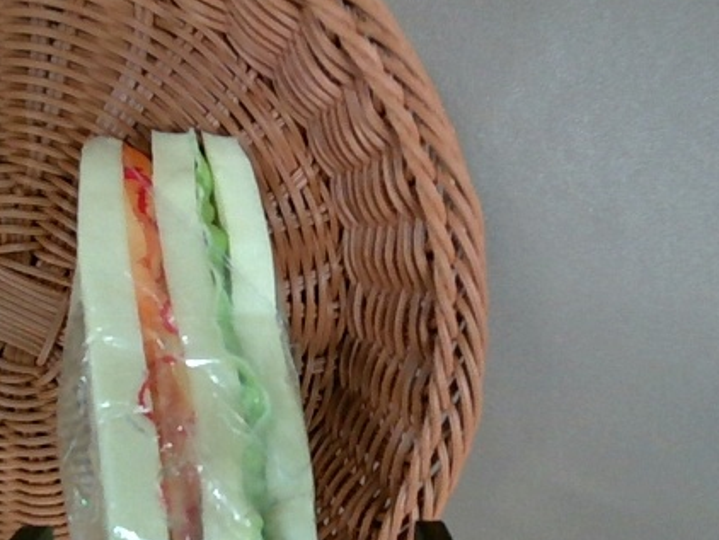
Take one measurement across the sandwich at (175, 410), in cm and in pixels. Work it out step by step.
Physical size ≈ 6.3 cm
Endpoints: (62, 426), (297, 395)
Size in pixels = √((297 − 62)² + (426 − 395)²) = 237 px
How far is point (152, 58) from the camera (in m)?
0.206
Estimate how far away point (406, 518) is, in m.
0.203
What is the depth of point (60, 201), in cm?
21.2
